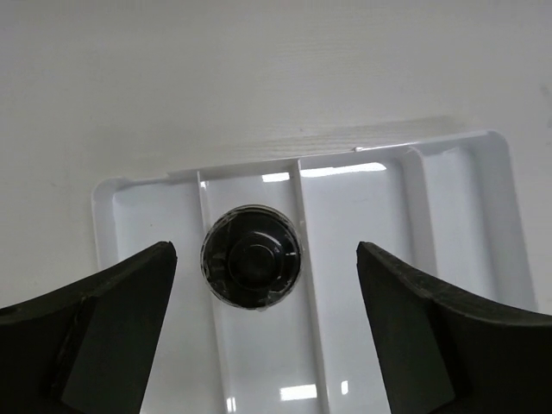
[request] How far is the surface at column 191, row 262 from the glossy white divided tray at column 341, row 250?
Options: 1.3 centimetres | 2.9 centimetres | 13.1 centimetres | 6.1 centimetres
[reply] 13.1 centimetres
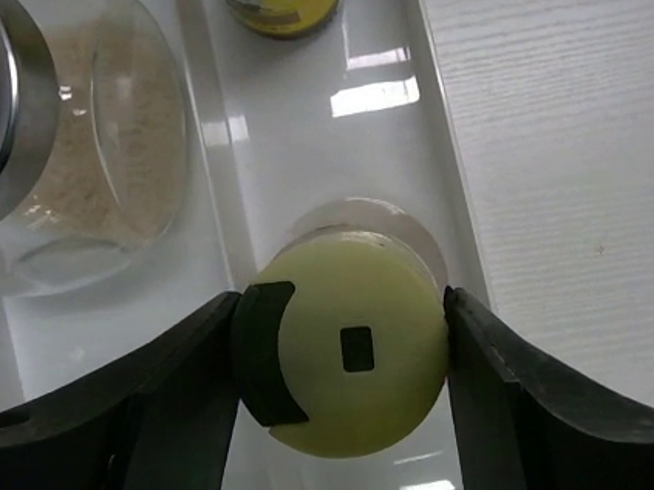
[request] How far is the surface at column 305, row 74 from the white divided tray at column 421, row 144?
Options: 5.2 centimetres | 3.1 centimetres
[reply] 5.2 centimetres
